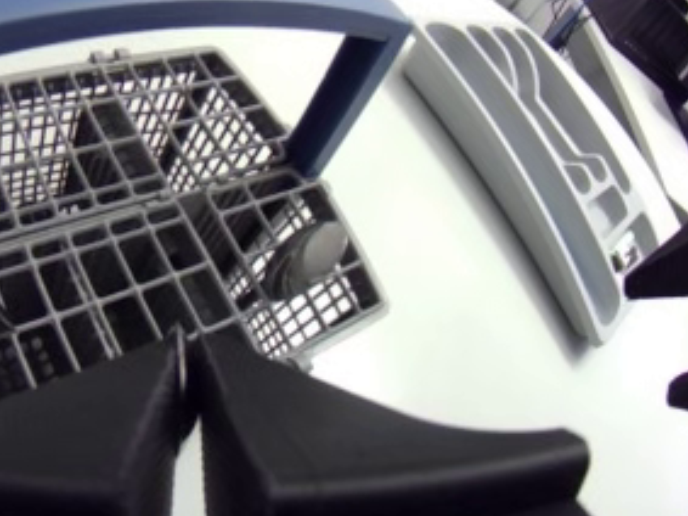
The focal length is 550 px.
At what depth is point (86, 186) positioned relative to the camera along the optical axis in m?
0.178

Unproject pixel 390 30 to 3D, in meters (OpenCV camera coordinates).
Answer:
(0.017, -0.070, 0.164)

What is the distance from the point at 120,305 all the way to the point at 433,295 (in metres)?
0.286

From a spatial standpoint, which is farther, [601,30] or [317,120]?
[601,30]

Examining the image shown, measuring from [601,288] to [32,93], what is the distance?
1.755ft

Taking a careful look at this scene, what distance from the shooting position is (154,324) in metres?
0.166

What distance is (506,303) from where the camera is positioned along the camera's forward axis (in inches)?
18.28

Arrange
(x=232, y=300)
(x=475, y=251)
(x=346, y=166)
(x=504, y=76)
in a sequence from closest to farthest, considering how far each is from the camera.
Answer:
(x=232, y=300), (x=346, y=166), (x=475, y=251), (x=504, y=76)

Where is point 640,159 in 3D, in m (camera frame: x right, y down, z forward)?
(0.537, -0.152, 0.867)

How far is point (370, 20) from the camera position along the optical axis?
152 mm

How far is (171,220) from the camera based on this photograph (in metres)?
0.185

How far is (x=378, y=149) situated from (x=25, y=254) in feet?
1.165

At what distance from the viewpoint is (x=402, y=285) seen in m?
0.406

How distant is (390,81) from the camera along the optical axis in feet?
1.755

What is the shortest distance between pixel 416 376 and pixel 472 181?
0.737 ft

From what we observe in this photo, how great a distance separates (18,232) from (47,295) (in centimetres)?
2.4

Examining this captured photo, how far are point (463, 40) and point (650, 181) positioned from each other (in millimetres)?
501

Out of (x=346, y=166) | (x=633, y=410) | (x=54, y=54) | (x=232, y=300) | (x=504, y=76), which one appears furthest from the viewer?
(x=504, y=76)

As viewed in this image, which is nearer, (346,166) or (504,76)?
(346,166)

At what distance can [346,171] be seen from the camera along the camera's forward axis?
1.420 ft

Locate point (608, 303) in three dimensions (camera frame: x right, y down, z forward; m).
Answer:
(0.279, 0.051, 0.527)

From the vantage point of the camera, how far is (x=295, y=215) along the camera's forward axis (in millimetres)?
222

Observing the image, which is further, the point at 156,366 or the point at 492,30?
the point at 492,30
